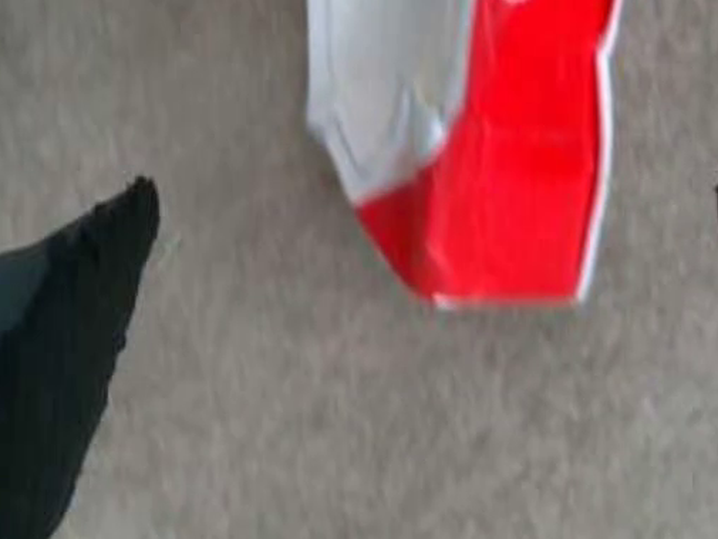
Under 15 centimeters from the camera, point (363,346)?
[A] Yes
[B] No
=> B
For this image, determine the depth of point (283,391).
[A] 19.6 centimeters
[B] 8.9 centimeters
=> A
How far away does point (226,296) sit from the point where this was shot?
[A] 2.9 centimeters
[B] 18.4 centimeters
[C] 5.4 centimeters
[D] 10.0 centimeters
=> B
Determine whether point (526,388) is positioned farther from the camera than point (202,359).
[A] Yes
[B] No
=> A
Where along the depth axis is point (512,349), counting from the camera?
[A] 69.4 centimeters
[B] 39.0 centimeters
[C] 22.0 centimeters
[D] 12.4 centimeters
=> C
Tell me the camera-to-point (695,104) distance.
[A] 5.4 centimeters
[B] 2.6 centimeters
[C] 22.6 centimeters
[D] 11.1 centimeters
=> C
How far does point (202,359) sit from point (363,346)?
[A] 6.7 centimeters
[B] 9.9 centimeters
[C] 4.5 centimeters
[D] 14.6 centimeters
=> C
